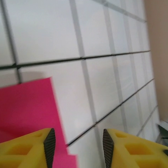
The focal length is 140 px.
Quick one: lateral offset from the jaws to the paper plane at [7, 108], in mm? 60 millimetres to the left, approximately.
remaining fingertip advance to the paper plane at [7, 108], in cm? Roughly 2.7 centimetres ahead of the tips.
